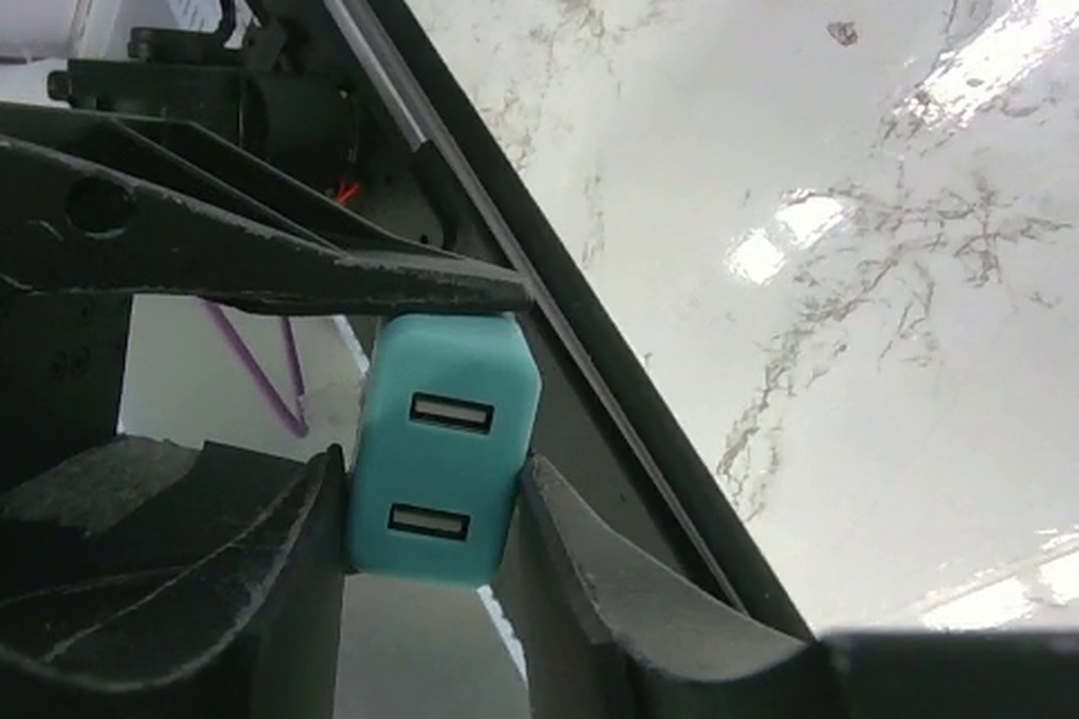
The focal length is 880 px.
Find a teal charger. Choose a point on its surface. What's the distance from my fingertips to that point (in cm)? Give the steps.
Where the fingertips would meet: pixel (432, 474), depth ~ 14.9 cm
Teal charger: pixel (455, 381), depth ~ 13.3 cm
Forward = object depth - fingertip depth = 13.3 - 14.9 = -1.6 cm
Right of the fingertips ~ 0.4 cm
Down from the fingertips ~ -1.6 cm
Total distance = sqrt(forward**2 + right**2 + down**2) = sqrt((-1.6)**2 + 0.4**2 + (-1.6)**2) = 2.3 cm
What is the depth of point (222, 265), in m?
0.13
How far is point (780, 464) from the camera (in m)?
0.33
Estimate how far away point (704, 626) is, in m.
0.08
